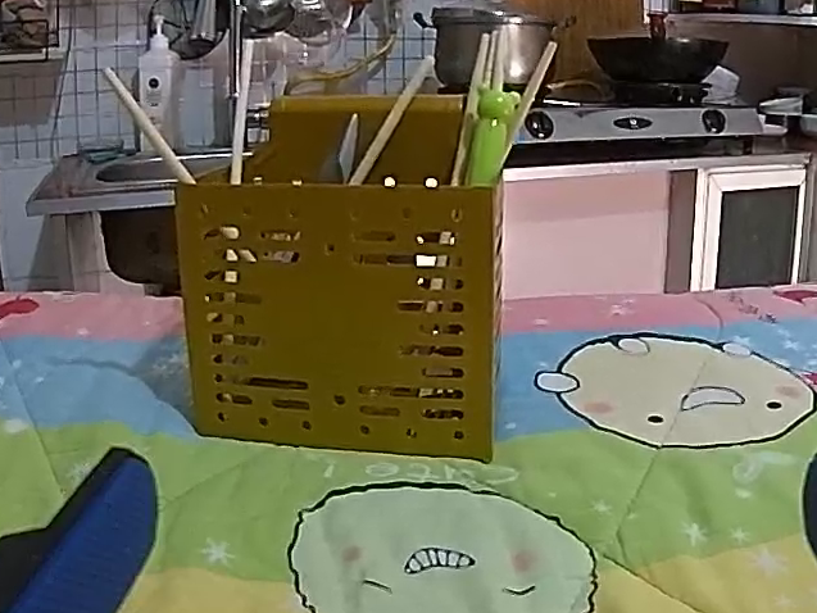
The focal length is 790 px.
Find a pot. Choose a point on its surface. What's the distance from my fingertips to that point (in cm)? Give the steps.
Where the fingertips would meet: at (483, 435), depth ≈ 12.9 cm
Pot: at (526, 26), depth ≈ 149.7 cm
Forward = object depth - fingertip depth = 149.7 - 12.9 = 136.8 cm
Right of the fingertips ≈ 9.5 cm
Down from the fingertips ≈ -40.6 cm
Straight-line distance = √(forward² + right² + down²) = √(136.8² + 9.5² + (-40.6)²) = 143.0 cm
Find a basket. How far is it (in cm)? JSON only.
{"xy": [341, 309], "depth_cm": 35.8}
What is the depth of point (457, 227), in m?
0.35
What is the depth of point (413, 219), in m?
0.35
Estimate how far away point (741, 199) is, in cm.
158.8
